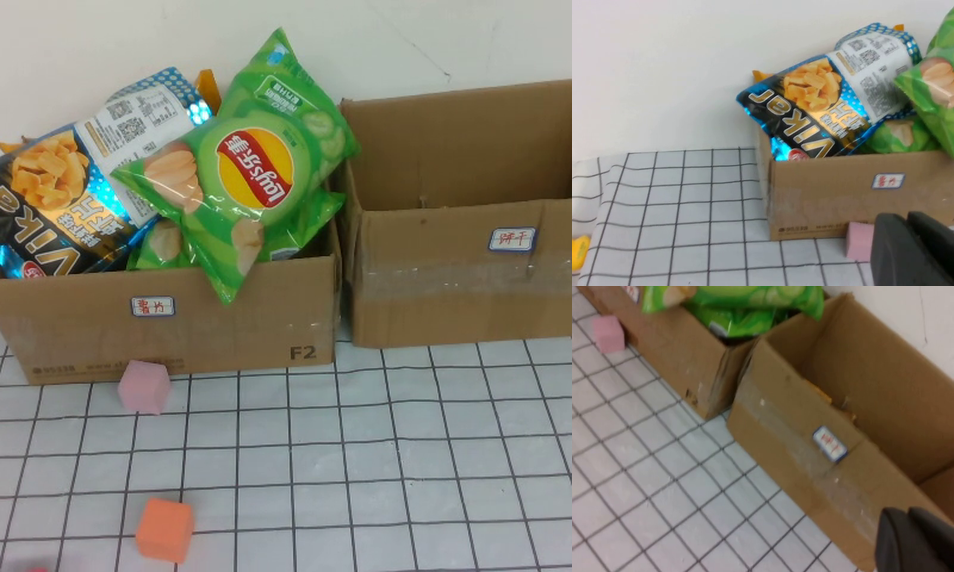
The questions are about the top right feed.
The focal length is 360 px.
Prompt: distance from camera to the pink cube @ column 860, row 239?
Response: 465 mm

Prompt: Say the depth of the spot at column 676, row 68.
Response: 553 mm

Prompt: How far into the scene is the spot at column 809, row 157, counting from the camera?
Response: 448 mm

Prompt: What's the range from the camera to the spot at column 661, row 14?
Response: 502 mm

Prompt: farther from camera: the spot at column 938, row 105 than the spot at column 780, row 91? True or false?
Response: False

